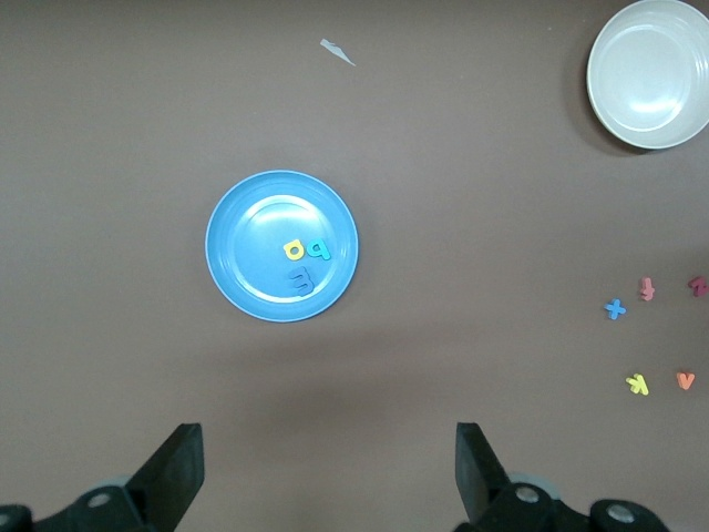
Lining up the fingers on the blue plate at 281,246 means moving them 9.2 cm left and 5.8 cm up.
